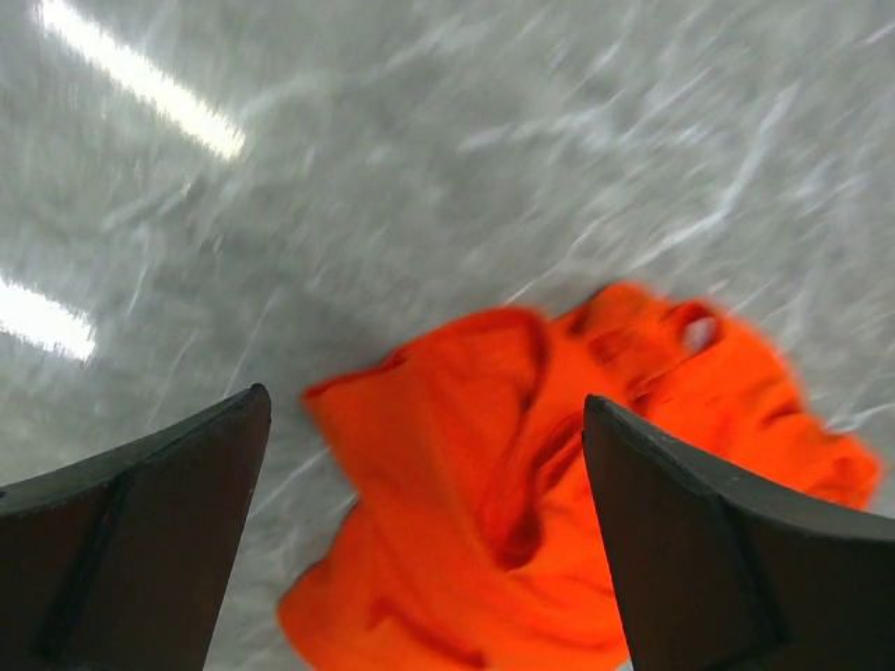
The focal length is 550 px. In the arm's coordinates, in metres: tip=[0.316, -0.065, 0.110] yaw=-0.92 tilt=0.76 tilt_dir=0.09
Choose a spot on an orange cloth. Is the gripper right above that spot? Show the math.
Orange cloth: pixel (464, 562)
Spot straight below the gripper: (323, 322)
Error right in the image: about 0.060 m
Error up in the image: about -0.127 m
Image right, in the arm's axes = (cos(yaw), sin(yaw)) = (cos(-0.92), sin(-0.92)) = (0.606, -0.796)
Image up, in the arm's axes = (-sin(yaw), cos(yaw)) = (0.796, 0.606)
Move = error right * image right + error up * image up = 0.060 * (0.606, -0.796) + (-0.127) * (0.796, 0.606) = (-0.065, -0.125) m
Goal = tip + move = (0.316, -0.065) + (-0.065, -0.125) = (0.251, -0.190) m
Length of the move = sqrt((-0.065)^2 + (-0.125)^2) = 0.141 m
Lined up (within 0.02 m)? 0.141 >= 0.02, so no
